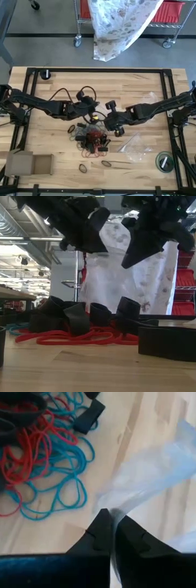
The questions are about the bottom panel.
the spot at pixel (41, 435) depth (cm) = 18.9
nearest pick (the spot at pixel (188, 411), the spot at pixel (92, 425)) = spot at pixel (92, 425)
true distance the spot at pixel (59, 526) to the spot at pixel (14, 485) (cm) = 7.0
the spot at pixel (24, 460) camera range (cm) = 18.5
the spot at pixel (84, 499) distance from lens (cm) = 23.4
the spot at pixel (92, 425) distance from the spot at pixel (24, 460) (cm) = 11.6
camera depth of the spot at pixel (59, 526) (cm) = 21.5
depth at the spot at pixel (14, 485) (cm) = 19.1
